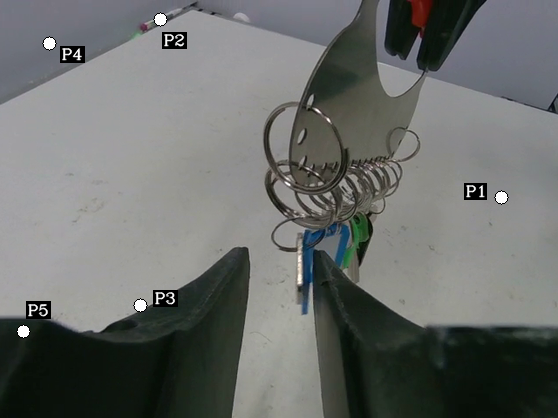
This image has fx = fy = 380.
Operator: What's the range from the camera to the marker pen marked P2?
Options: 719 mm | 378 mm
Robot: 719 mm
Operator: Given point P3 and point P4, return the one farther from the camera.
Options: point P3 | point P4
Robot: point P4
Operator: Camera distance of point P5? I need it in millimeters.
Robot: 33 mm
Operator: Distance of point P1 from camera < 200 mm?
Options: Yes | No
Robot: No
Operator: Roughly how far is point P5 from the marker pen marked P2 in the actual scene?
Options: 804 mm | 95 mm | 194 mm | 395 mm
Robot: 804 mm
